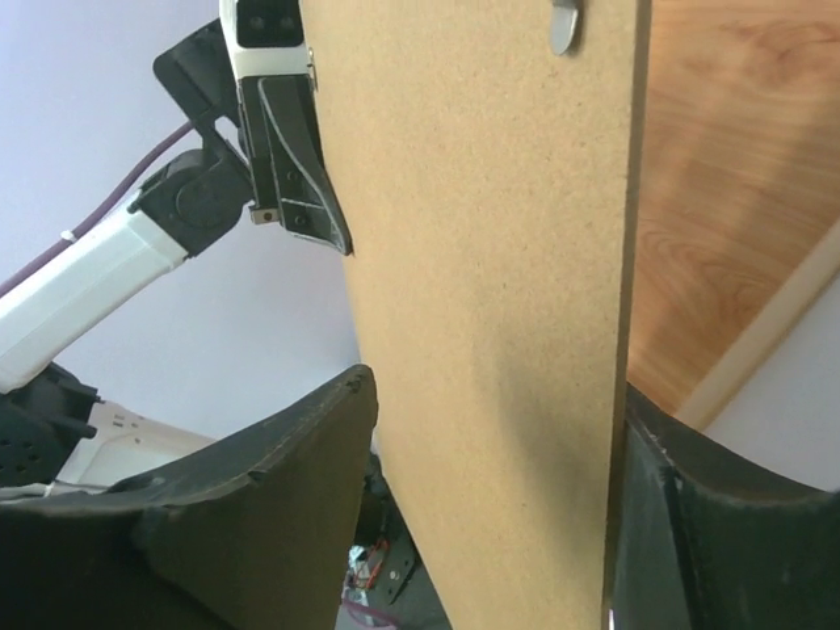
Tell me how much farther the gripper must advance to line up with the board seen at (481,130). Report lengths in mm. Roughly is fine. 35 mm
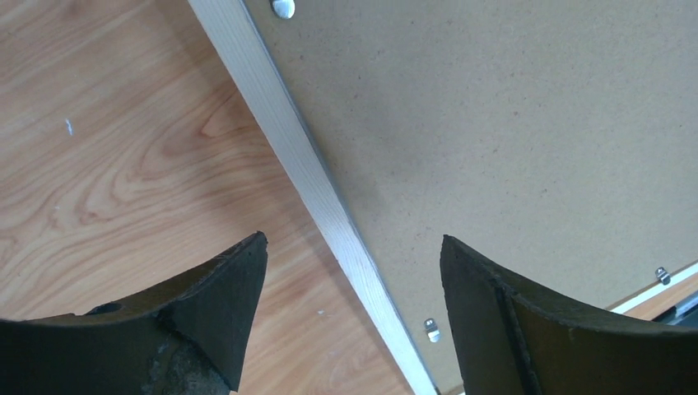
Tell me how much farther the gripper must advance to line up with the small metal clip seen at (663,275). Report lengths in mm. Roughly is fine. 59 mm
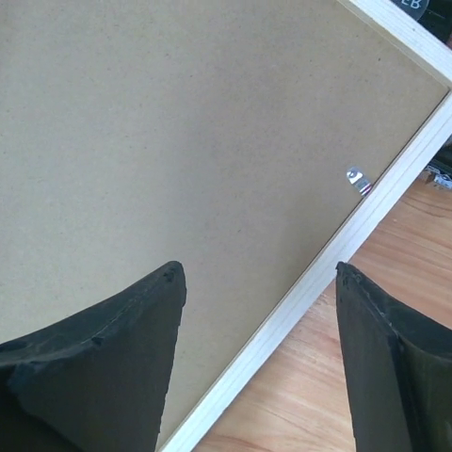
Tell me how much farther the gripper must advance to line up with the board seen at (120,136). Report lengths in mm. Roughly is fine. 121 mm
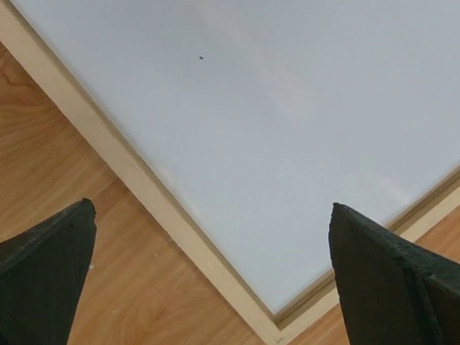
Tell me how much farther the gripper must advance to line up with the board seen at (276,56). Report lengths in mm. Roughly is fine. 157 mm
